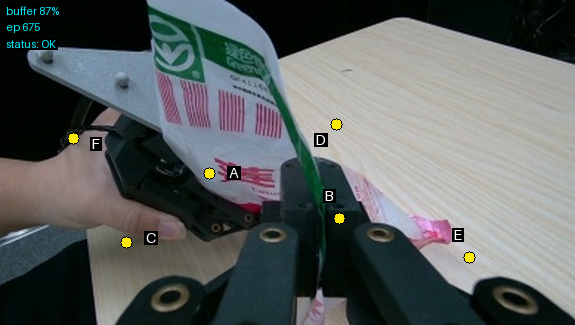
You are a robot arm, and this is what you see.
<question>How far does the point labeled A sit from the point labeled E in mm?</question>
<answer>204</answer>
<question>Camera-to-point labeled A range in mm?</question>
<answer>151</answer>
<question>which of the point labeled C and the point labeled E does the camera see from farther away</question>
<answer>point labeled C</answer>
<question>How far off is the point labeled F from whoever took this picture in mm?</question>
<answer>216</answer>
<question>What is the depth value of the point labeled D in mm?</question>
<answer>382</answer>
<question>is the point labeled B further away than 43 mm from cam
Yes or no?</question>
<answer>Yes</answer>
